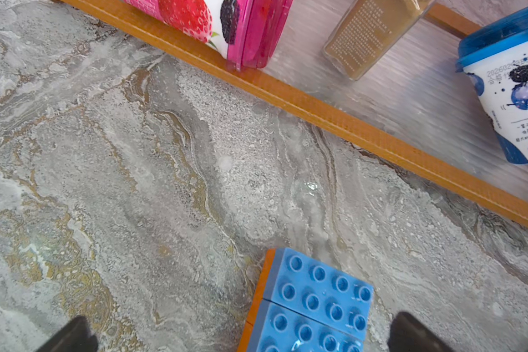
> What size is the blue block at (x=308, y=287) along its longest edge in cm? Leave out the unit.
6.6
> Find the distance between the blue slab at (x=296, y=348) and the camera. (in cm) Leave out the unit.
17.6
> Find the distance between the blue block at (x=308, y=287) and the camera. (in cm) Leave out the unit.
18.8
